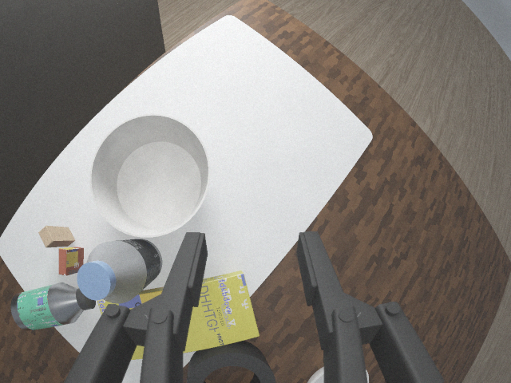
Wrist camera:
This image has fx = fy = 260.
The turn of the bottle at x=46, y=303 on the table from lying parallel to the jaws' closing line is 18 degrees.
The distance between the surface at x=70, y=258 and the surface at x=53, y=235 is 4 cm.
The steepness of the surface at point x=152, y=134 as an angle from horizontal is 81 degrees.
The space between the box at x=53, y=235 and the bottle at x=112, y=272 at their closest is 7 cm.
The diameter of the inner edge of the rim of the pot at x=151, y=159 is 14 cm.
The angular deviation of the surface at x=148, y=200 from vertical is 90 degrees.
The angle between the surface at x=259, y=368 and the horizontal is 0 degrees.
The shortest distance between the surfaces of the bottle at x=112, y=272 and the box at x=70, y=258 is 6 cm.
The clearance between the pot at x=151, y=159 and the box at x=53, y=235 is 8 cm.
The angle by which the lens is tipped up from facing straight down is 14 degrees.
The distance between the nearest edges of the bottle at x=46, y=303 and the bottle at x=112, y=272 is 5 cm.
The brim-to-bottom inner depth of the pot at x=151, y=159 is 7 cm.
